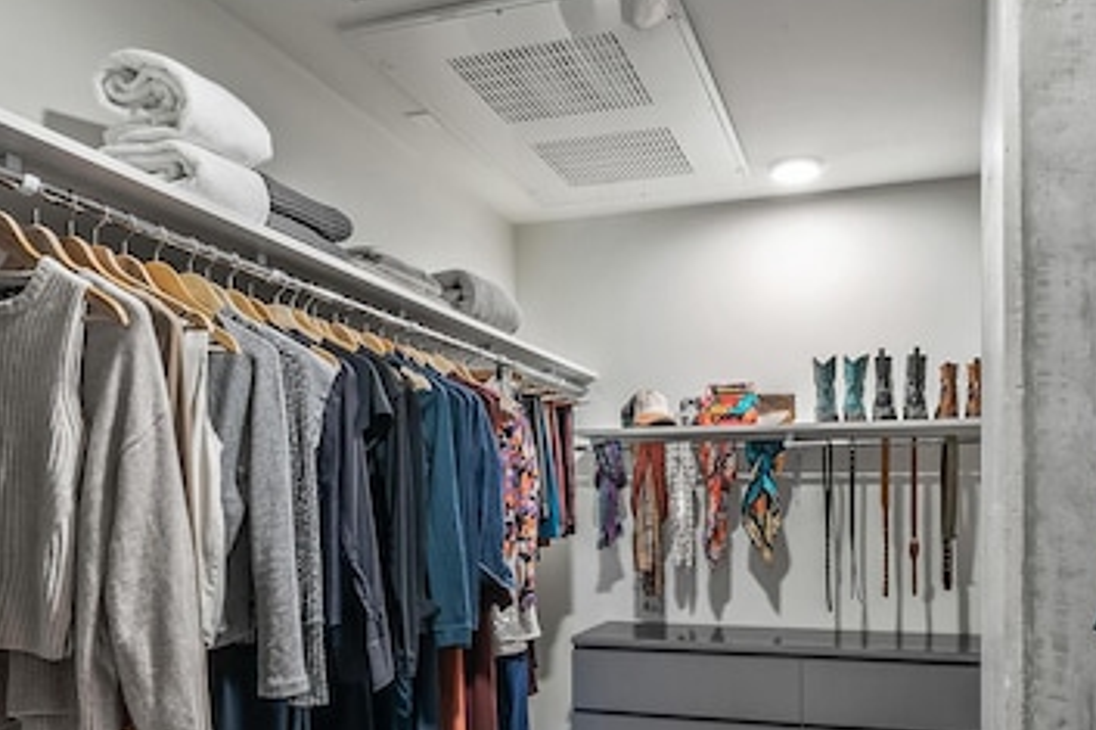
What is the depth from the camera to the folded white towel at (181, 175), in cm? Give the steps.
Edges: (107, 145), (268, 216)
Actual size parallel to the image plane ≈ 32.8 cm
Size in pixels = sqrt((268 - 107)^2 + (216 - 145)^2) = 176 px
Focal length ≈ 890 px
Depth = focal length * actual size / size in pixels = 890 * 32.8 / 176 = 165.9 cm
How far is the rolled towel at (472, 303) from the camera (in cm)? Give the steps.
Edges: (432, 277), (520, 316)
Actual size parallel to the image plane ≈ 31.0 cm
Size in pixels = sqrt((520 - 432)^2 + (316 - 277)^2) = 96 px
Depth = focal length * actual size / size in pixels = 890 * 31.0 / 96 = 287.4 cm
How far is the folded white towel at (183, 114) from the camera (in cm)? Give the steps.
Edges: (97, 97), (267, 126)
Actual size parallel to the image plane ≈ 33.0 cm
Size in pixels = sqrt((267 - 97)^2 + (126 - 97)^2) = 172 px
Depth = focal length * actual size / size in pixels = 890 * 33.0 / 172 = 170.8 cm
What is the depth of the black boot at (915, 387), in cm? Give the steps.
Edges: (915, 346), (915, 419)
Actual size parallel to the image plane ≈ 27.6 cm
Size in pixels = 419 - 346 = 73 px
Depth = focal length * actual size / size in pixels = 890 * 27.6 / 73 = 336.5 cm
